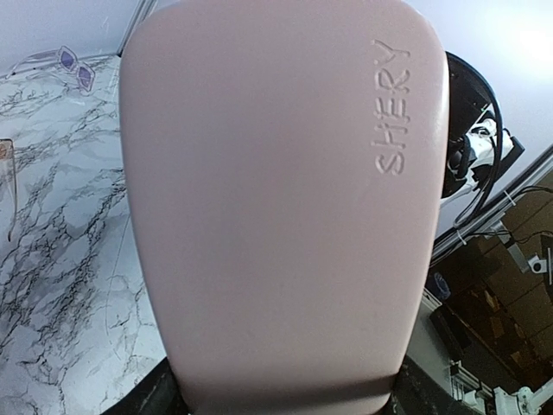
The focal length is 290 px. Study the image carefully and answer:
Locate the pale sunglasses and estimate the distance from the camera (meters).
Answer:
[70, 63], 0.481 meters

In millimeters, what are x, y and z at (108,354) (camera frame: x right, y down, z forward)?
(-184, 150, 247)

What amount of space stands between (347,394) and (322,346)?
24 mm

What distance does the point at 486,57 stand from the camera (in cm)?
45.6

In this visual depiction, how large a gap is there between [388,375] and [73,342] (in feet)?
1.005

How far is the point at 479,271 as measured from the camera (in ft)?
8.655

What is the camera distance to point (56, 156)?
0.346 m

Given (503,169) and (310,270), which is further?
(503,169)

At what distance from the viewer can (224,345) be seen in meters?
0.069

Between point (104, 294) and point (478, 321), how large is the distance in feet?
12.899

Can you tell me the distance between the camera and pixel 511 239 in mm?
600

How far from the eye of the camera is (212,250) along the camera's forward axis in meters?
0.061

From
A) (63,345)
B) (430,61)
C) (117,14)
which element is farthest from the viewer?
(117,14)

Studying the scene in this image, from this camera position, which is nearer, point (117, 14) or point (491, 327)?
point (117, 14)

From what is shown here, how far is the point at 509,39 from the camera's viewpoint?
16.38 inches

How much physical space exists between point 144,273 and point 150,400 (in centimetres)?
3.5

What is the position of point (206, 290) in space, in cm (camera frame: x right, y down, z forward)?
(-1.7, 1.8, 6.4)

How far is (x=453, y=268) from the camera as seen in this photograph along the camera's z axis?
9.000 ft
